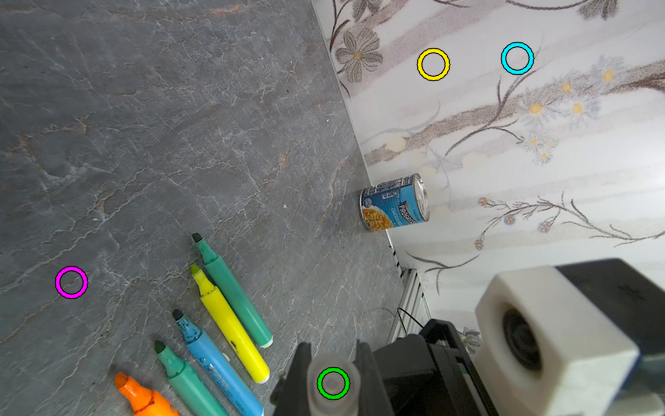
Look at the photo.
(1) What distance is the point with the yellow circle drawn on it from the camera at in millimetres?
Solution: 518mm
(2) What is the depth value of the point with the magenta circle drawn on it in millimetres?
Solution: 157mm
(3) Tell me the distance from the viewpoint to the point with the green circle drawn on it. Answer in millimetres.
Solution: 72mm
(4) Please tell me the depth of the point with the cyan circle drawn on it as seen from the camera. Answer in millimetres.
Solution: 459mm
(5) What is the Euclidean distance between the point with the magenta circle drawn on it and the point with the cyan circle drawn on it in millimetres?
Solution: 645mm
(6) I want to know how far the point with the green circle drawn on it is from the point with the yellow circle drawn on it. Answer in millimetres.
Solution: 584mm
